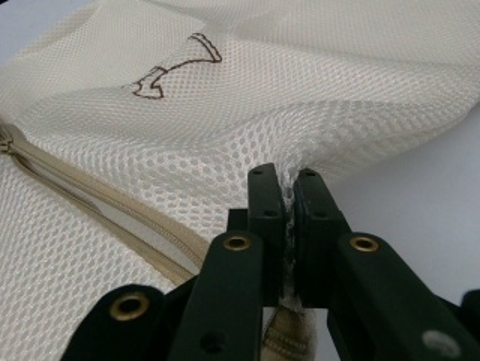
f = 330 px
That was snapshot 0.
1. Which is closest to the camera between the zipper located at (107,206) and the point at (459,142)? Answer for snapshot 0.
zipper located at (107,206)
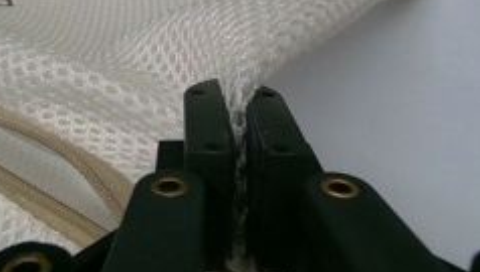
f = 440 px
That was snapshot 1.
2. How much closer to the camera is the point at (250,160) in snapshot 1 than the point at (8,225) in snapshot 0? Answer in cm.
9.0
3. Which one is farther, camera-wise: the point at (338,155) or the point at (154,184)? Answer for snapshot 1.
point at (338,155)
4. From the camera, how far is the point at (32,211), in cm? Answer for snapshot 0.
17.5
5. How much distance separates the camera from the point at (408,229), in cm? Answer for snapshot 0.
16.3
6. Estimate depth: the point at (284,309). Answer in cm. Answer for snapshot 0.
8.6
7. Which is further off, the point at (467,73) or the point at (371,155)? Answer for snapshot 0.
point at (467,73)
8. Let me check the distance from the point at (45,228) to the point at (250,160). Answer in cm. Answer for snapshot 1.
7.1
